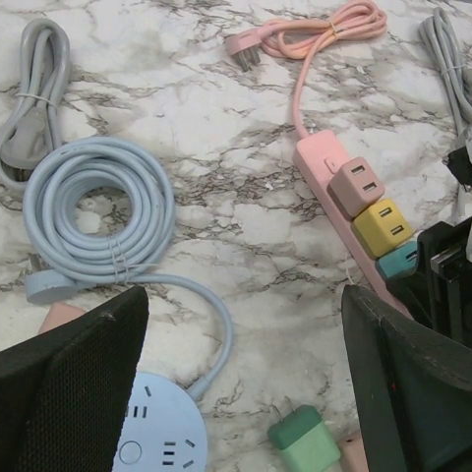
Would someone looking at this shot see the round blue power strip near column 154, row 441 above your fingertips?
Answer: No.
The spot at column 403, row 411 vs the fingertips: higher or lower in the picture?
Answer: Lower.
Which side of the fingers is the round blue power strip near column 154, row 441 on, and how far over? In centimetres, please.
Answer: Left: 7.1 centimetres.
